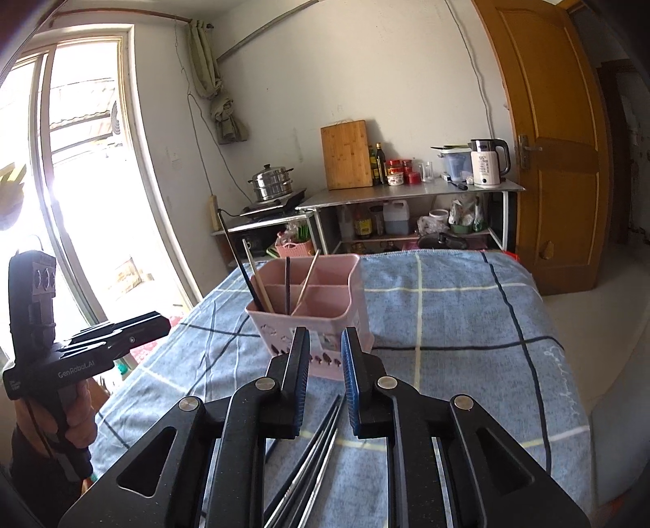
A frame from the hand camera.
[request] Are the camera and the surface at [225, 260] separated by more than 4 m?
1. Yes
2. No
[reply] 2
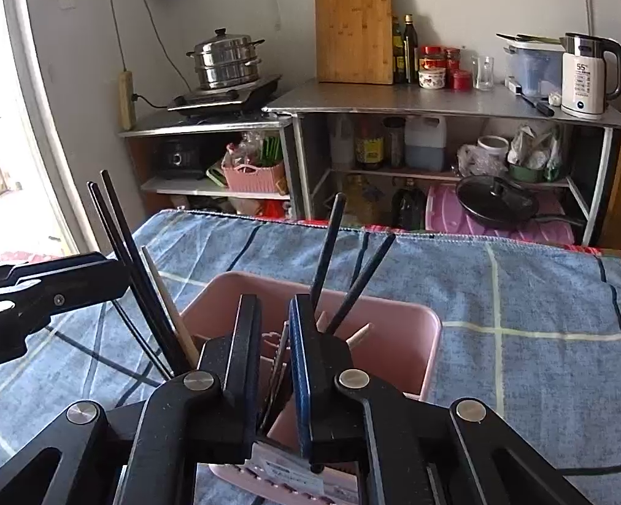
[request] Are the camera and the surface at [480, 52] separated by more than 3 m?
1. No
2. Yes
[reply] 1
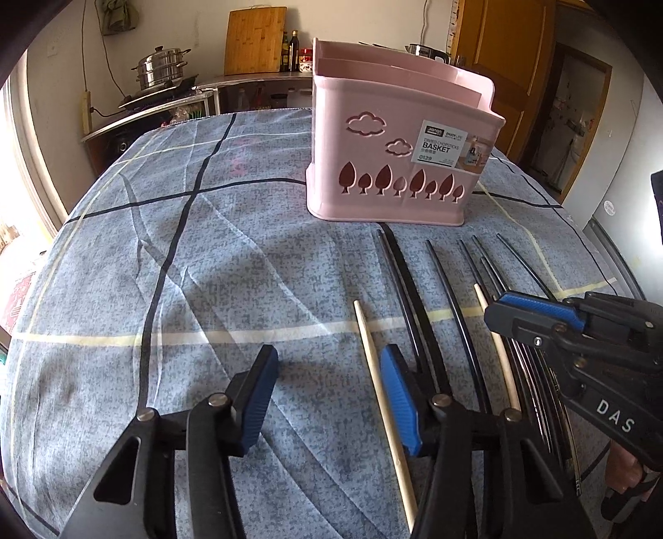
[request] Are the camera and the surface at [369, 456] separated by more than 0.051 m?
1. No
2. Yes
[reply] 2
